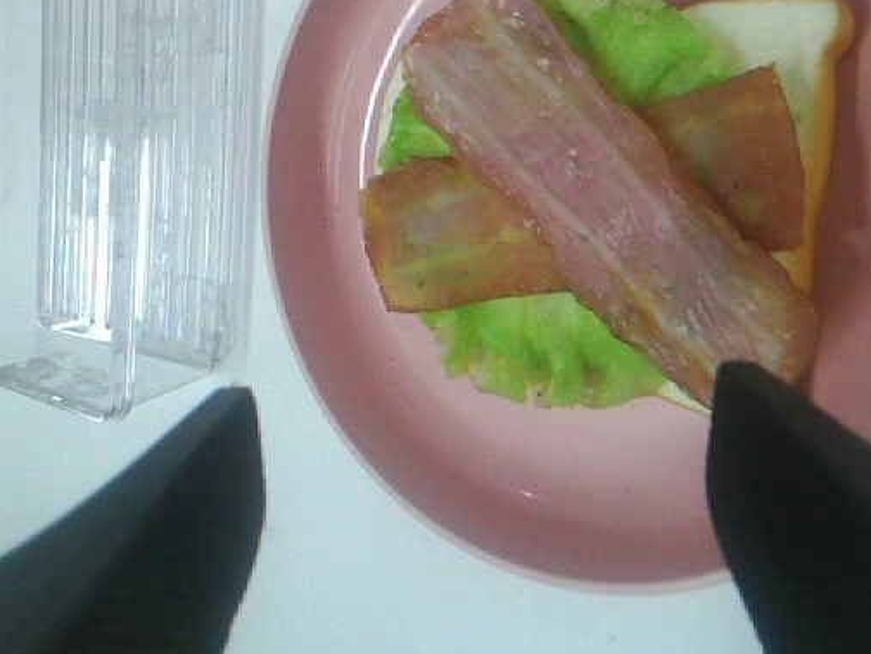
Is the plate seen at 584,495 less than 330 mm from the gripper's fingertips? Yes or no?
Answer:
Yes
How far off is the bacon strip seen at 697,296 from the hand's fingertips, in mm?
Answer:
~97 mm
